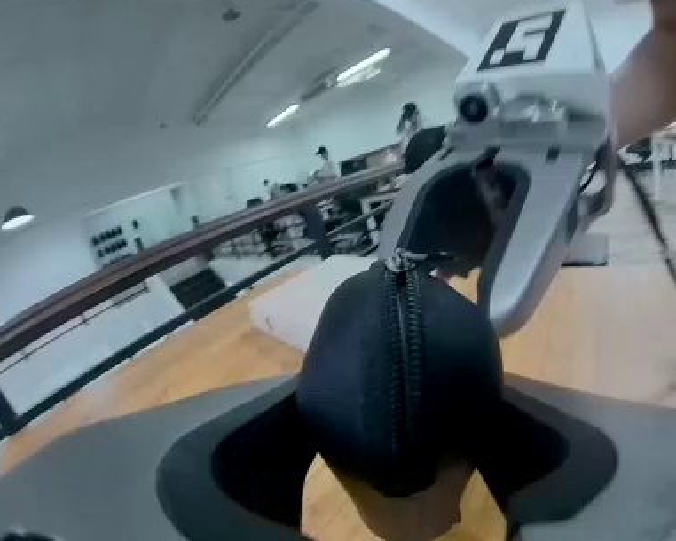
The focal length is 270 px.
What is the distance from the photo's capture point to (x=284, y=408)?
3.65 inches

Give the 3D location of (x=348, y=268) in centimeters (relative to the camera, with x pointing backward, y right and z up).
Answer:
(-57.2, 2.2, 0.3)

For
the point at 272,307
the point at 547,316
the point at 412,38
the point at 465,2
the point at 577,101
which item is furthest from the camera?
the point at 465,2

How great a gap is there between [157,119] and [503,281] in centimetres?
599.8

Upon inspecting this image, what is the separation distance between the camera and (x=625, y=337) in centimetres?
20.8

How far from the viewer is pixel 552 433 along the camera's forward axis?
0.049 meters

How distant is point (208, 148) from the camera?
5.056 meters

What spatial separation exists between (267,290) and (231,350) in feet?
0.944

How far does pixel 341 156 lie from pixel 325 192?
442.0 cm

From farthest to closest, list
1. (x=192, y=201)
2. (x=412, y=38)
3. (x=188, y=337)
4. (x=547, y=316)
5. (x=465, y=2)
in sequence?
(x=192, y=201), (x=465, y=2), (x=412, y=38), (x=188, y=337), (x=547, y=316)

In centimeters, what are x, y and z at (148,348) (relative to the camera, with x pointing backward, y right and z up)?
(-71.9, -55.2, -23.1)

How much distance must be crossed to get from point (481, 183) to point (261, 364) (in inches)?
17.10

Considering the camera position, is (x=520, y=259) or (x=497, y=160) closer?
(x=520, y=259)

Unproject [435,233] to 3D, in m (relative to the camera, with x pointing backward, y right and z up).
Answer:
(-0.148, 0.057, 0.021)

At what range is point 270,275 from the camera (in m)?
1.047

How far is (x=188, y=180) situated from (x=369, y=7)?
4857mm

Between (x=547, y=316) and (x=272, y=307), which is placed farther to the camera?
(x=272, y=307)

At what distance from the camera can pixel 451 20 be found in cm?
203.0

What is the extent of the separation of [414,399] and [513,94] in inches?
6.11

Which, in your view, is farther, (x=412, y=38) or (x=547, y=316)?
(x=412, y=38)

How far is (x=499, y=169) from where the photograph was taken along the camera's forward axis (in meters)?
0.116

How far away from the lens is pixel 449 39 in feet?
6.577

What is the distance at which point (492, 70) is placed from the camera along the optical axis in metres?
0.111
